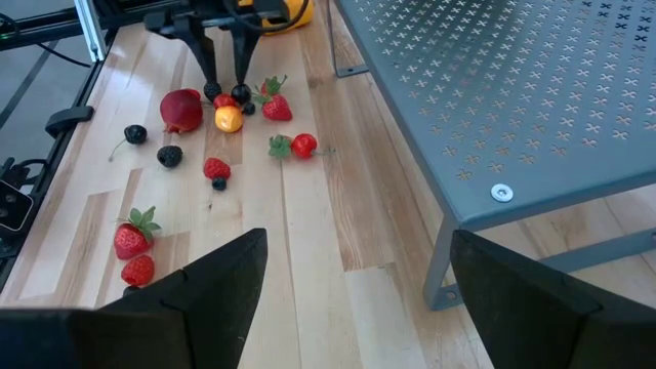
### can u tell if the small orange round fruit at (229, 119) is left or right of gripper
Answer in JSON.
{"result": "left"}

### From the jaws, how far left or right is the red round fruit at (303, 144)? Answer in centimeters. Answer in JSON. Count right as positive.
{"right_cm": -3.8}

### Figure out if the end effector must move up or down in its own image frame to point at the small red strawberry at (137, 273). Answer in JSON.
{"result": "down"}

### Must the end effector translate rightward to align with the small red strawberry at (137, 273)? Answer in JSON.
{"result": false}

